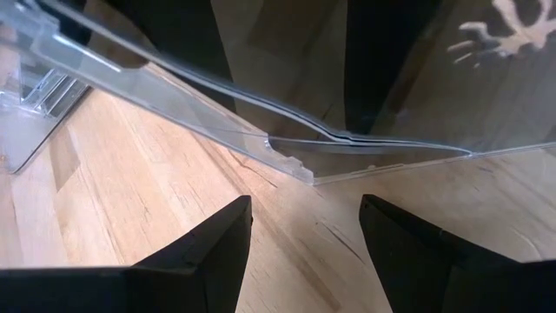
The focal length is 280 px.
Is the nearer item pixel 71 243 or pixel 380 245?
pixel 380 245

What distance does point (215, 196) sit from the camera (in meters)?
0.145

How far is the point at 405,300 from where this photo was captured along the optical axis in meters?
0.076

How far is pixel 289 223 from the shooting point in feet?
0.403

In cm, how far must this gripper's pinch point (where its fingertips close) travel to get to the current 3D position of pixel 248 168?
4.4

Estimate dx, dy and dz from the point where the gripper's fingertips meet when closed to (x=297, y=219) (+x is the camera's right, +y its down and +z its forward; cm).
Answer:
(-0.4, 0.9, 1.3)

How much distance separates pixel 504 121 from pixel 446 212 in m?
0.038

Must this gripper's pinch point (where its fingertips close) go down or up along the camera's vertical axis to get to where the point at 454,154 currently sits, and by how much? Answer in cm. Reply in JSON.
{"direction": "up", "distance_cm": 1.9}

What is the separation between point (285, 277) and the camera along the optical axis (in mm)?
117

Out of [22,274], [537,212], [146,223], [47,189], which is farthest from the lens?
[47,189]

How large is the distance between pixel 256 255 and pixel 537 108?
0.391 feet

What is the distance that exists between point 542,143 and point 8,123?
0.421 meters

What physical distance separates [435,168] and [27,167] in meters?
0.317

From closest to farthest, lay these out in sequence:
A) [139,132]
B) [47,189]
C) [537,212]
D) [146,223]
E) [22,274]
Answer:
[22,274], [537,212], [146,223], [139,132], [47,189]

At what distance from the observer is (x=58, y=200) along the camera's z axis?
0.209 metres

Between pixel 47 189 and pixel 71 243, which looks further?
pixel 47 189

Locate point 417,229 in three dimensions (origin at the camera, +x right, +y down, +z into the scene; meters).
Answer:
(0.036, 0.019, 0.074)

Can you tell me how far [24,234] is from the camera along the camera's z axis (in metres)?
0.217

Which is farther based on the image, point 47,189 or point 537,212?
point 47,189

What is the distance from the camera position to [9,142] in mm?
275

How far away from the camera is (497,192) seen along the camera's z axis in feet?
0.305

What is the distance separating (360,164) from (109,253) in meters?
0.157

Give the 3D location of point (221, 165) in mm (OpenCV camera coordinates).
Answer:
(-33, 5, 149)

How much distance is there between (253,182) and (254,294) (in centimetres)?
5.0

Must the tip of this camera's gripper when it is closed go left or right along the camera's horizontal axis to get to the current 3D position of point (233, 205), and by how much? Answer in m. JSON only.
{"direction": "left", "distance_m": 0.027}

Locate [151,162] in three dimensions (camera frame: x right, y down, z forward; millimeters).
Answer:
(-82, 3, 174)

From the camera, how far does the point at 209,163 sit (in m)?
0.152
